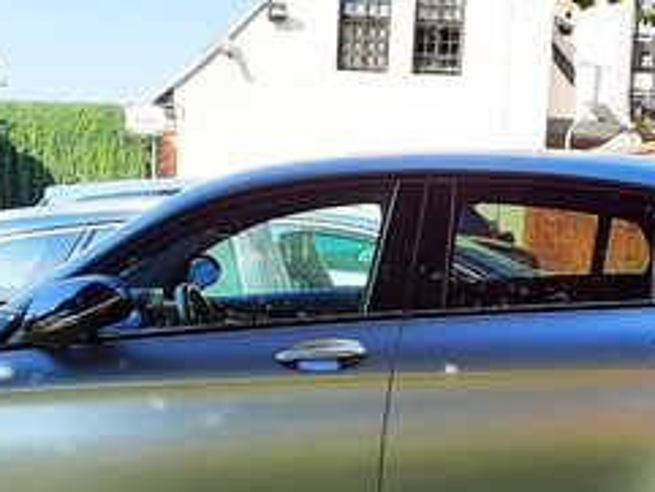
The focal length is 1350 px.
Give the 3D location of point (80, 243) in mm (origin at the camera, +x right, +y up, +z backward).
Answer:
(-1255, 9, -6922)

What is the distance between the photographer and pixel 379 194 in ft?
13.5

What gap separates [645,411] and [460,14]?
27.9m

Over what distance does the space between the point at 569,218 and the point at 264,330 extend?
3.19ft

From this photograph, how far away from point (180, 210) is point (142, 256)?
0.18m

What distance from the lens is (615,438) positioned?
3.78 meters

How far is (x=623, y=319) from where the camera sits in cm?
389

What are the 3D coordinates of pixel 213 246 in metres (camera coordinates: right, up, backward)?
(-0.35, 0.00, -4.16)

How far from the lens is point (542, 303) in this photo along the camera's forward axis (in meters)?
3.95

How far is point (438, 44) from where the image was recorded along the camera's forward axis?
30985 millimetres

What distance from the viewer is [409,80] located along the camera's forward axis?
101 feet

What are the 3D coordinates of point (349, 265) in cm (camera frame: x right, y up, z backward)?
(7, -6, -421)

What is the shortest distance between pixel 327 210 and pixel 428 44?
27187mm

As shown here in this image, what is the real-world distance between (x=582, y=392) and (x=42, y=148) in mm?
43390

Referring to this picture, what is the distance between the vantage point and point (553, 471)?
378 cm

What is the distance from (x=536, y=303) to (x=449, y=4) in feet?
90.8

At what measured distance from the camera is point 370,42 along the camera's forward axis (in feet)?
102

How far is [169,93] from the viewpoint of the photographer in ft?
107
